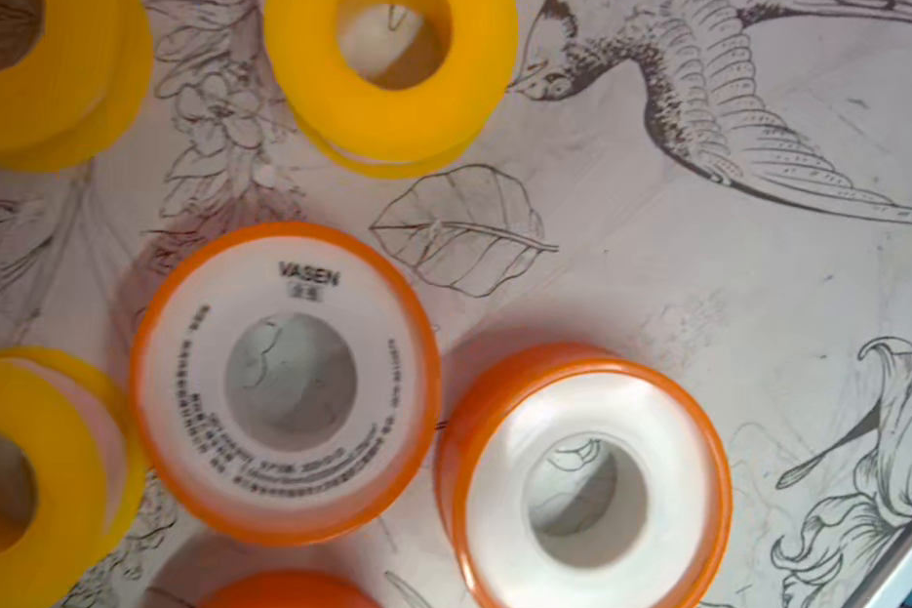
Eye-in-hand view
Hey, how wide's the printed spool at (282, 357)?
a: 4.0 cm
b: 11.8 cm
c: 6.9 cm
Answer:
c: 6.9 cm
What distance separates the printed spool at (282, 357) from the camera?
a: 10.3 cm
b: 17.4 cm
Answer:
b: 17.4 cm
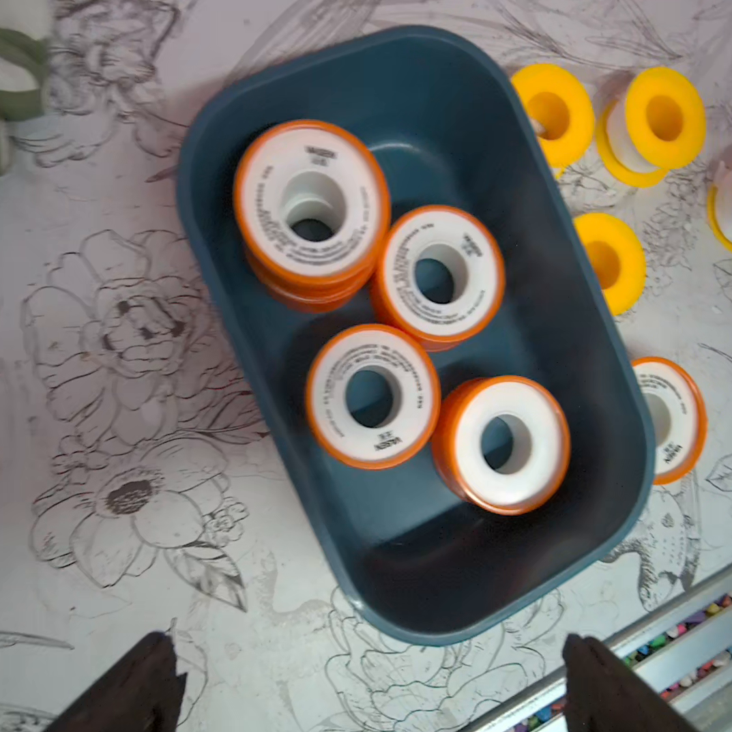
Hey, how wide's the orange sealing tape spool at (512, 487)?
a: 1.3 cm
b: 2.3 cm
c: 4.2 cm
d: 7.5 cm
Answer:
d: 7.5 cm
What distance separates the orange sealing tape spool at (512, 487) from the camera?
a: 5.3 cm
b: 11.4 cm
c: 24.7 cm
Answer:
c: 24.7 cm
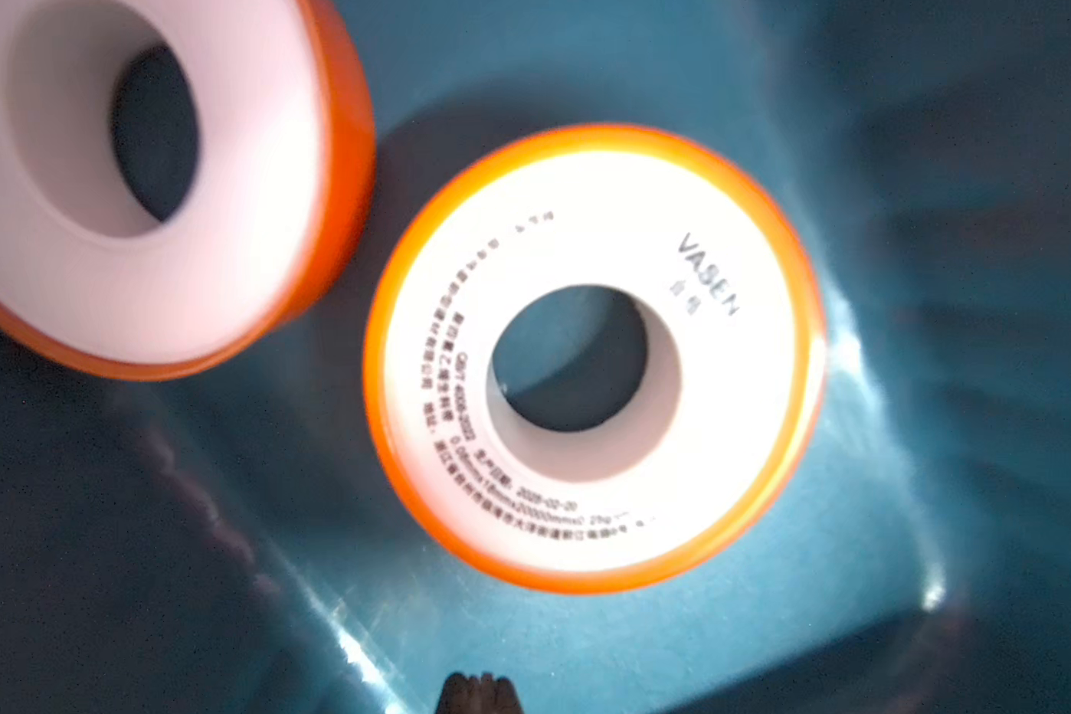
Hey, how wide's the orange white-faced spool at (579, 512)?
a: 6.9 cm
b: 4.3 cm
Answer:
a: 6.9 cm
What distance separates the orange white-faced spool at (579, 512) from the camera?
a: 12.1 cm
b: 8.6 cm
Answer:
b: 8.6 cm
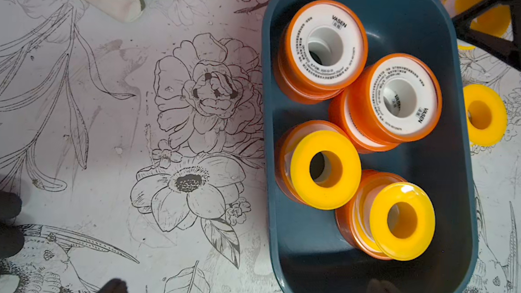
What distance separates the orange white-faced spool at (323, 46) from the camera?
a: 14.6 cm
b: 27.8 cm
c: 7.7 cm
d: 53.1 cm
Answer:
b: 27.8 cm
